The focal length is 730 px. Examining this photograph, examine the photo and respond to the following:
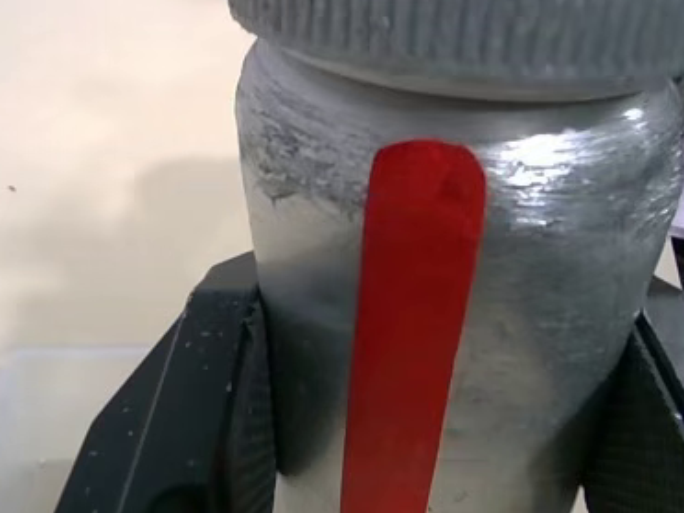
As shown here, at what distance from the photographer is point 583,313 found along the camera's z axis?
0.06 metres

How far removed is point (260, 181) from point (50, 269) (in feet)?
1.07

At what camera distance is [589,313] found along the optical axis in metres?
0.07

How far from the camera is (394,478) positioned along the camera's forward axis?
0.238 feet

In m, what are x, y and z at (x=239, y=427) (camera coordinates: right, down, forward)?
(-0.009, 0.015, 0.066)

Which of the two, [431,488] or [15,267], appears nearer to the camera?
[431,488]

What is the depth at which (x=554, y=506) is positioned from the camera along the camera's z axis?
3.22 inches

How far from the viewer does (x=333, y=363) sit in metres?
0.07

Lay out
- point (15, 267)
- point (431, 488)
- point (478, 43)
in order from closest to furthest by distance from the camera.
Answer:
1. point (478, 43)
2. point (431, 488)
3. point (15, 267)

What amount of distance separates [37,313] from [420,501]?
11.81 inches

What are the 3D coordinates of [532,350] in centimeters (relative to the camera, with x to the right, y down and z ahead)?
(1.7, 0.8, 6.5)

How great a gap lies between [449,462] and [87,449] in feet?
0.11

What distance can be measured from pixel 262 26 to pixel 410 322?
2.8 centimetres

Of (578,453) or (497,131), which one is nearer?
(497,131)

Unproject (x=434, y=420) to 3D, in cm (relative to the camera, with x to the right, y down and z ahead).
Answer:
(0.9, 1.5, 6.8)

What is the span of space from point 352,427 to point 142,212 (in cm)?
36.2

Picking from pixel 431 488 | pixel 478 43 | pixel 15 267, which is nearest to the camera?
pixel 478 43

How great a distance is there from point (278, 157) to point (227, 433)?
0.02 meters

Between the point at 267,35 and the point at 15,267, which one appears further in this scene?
the point at 15,267

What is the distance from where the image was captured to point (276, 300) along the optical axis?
0.241 feet

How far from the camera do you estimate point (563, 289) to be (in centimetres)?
6.2

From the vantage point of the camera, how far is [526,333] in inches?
2.51

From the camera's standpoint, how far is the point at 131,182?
17.20 inches
